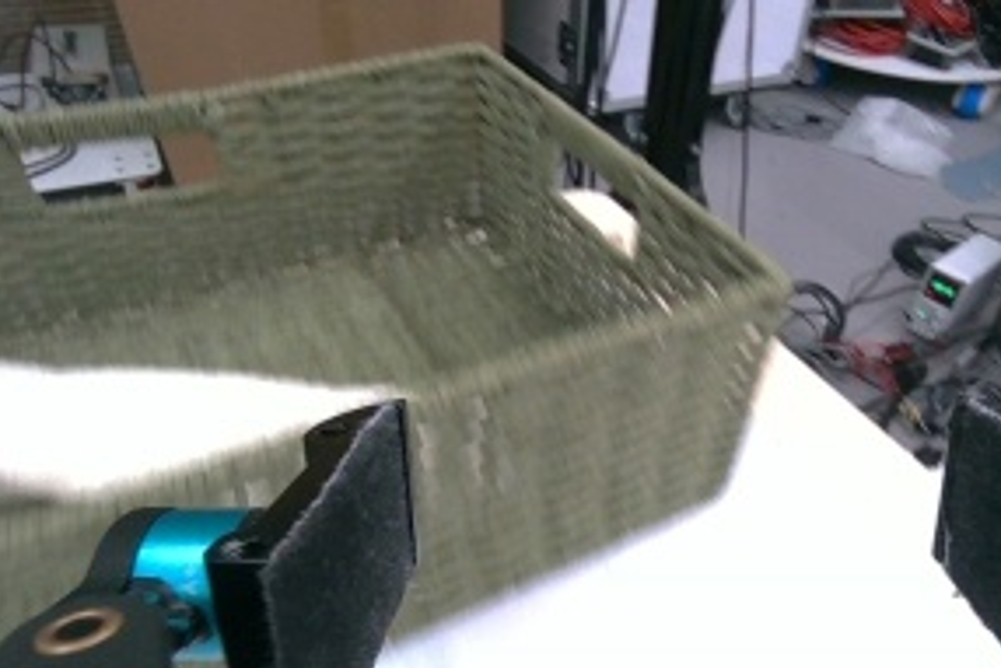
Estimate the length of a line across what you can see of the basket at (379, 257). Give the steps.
Real size ~ 34.5 cm
Edges: (20, 116), (718, 487)
Apparent size = sqrt((718 - 20)**2 + (487 - 116)**2) = 790 px
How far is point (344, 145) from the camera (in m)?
0.409
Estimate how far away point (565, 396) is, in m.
0.243
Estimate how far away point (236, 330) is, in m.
0.406
